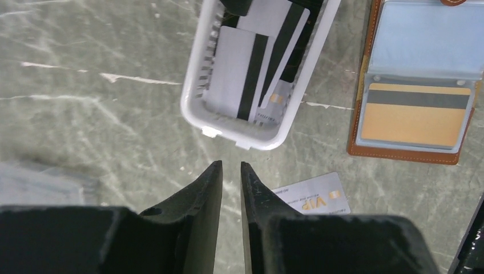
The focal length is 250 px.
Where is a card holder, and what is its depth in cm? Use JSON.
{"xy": [419, 85], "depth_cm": 22.5}
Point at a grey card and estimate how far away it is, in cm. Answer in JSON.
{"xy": [315, 196], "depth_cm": 28.1}
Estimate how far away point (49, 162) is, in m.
0.340
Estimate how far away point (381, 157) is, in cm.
25.4
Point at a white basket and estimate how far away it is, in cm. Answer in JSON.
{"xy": [256, 135], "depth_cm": 24.2}
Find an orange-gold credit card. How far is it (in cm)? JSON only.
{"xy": [414, 114], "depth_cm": 23.1}
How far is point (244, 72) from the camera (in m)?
0.246
